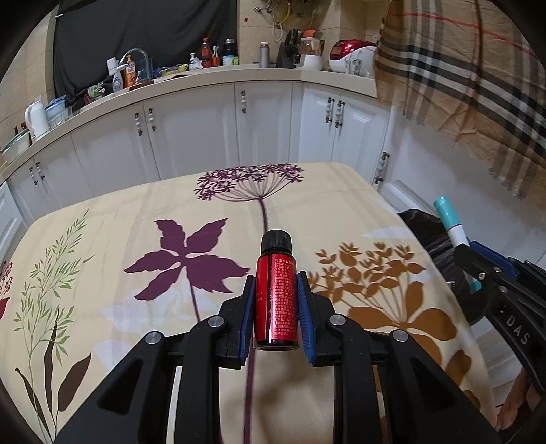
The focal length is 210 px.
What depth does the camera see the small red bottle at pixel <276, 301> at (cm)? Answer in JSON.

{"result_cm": 9.9}

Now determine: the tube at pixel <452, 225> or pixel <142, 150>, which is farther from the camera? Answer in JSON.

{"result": "pixel <142, 150>"}

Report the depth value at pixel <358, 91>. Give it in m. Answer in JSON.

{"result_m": 0.558}

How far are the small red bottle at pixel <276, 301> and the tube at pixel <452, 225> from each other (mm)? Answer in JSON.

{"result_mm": 157}

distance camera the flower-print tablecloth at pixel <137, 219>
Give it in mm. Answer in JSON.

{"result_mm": 245}

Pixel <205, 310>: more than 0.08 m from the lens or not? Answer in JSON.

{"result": true}

